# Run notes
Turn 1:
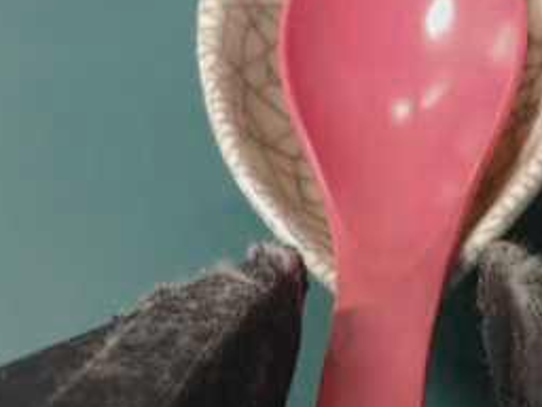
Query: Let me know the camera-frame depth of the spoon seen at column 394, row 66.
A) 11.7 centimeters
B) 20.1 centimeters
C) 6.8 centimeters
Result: B
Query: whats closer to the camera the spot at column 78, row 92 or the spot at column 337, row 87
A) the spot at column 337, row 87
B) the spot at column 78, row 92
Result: A
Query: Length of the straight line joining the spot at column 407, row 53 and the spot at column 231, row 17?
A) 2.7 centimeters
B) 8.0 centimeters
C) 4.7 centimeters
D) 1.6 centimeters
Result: A
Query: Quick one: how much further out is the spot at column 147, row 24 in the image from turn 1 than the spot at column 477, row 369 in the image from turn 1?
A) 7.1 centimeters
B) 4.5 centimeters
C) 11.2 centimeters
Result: B
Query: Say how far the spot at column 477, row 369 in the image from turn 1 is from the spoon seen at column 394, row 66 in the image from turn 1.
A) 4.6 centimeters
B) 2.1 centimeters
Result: A
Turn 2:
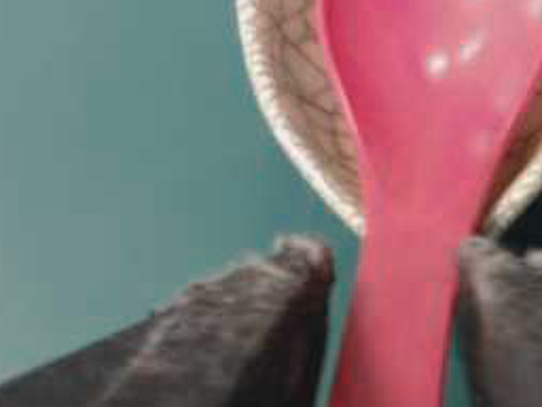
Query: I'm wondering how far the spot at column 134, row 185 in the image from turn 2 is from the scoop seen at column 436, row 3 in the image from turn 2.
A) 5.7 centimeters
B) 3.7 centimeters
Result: A
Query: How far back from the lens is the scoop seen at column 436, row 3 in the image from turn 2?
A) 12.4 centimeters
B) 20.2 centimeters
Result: B
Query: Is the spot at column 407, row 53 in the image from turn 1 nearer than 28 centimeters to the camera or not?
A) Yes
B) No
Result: A
